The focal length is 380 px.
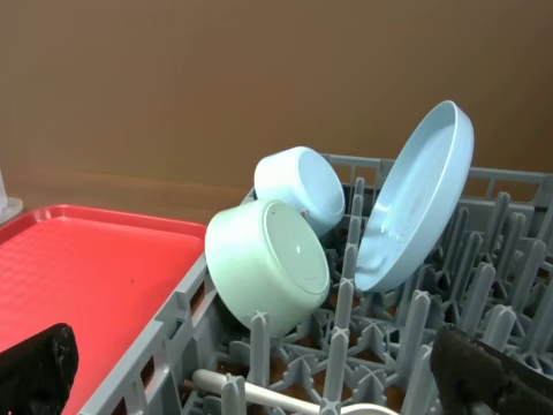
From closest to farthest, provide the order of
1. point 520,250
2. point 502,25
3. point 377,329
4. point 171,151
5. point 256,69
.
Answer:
point 377,329, point 520,250, point 502,25, point 256,69, point 171,151

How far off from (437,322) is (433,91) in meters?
0.336

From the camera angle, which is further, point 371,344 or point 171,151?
point 171,151

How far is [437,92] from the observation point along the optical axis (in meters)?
0.537

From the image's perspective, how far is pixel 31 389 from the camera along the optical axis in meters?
0.074

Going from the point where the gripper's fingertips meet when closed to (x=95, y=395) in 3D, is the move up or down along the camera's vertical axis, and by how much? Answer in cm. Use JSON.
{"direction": "down", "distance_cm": 5.9}

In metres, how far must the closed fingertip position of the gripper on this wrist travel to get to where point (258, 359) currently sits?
0.174

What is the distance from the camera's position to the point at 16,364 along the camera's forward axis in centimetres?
6.8

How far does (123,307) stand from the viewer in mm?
371

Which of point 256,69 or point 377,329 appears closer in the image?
point 377,329

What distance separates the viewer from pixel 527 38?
1.606 feet

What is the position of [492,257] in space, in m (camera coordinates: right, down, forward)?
(0.251, 0.058, 0.449)

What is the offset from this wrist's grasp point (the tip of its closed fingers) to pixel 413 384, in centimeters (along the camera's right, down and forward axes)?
(9.3, 7.8, 14.8)

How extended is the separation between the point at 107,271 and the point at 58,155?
421mm

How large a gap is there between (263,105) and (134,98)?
0.763 ft

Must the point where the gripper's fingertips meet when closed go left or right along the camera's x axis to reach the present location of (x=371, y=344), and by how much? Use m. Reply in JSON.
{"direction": "right", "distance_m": 0.087}

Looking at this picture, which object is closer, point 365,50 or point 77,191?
point 365,50

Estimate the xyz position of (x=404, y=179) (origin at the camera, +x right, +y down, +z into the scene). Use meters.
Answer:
(0.141, -0.031, 0.420)

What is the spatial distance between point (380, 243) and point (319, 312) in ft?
0.359

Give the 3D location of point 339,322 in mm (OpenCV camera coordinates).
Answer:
(47, 87, 288)

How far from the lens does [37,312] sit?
36.0 cm

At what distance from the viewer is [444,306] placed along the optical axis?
374mm

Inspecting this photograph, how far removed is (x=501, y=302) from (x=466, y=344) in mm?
350

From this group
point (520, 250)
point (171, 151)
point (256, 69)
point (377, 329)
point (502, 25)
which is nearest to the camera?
point (377, 329)

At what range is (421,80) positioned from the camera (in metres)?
0.534

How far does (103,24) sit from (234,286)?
54.4 centimetres

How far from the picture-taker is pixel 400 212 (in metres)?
0.408
